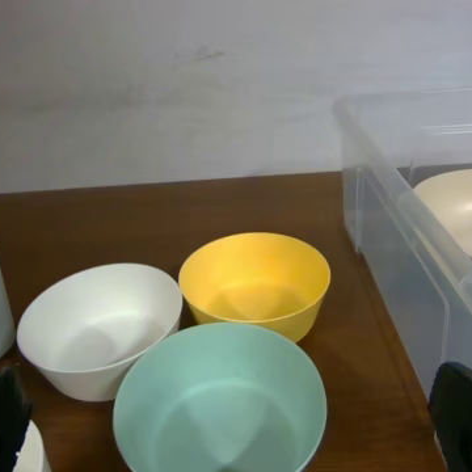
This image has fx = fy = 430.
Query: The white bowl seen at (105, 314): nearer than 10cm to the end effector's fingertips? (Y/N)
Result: N.
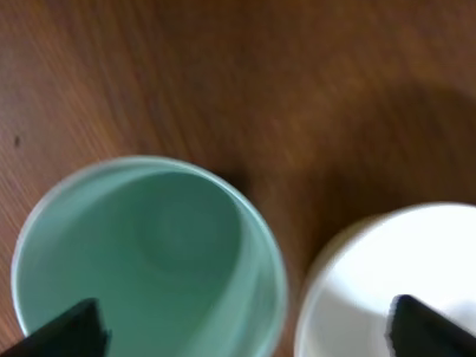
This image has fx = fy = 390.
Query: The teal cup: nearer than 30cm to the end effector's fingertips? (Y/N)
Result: Y.
